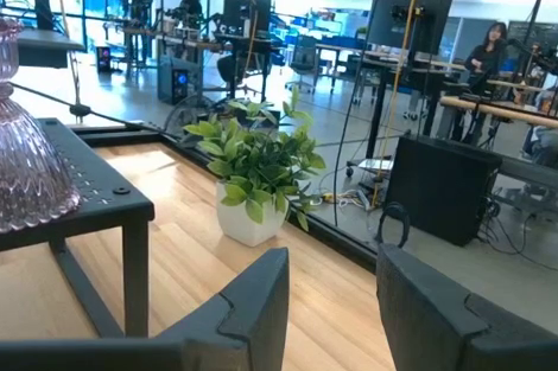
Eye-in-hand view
Query: Tell me how far it is between the potted plant at column 262, row 160 and the black computer case at column 444, row 170. (Unit: m) No need to be exact.
Result: I get 2.0 m.
Query: Exceeds 1 m in width: the black computer case at column 444, row 170?
Result: nope
Query: Range to the potted plant at column 262, row 160? (Unit: m) No need to be exact.
Result: 0.4 m, roughly.
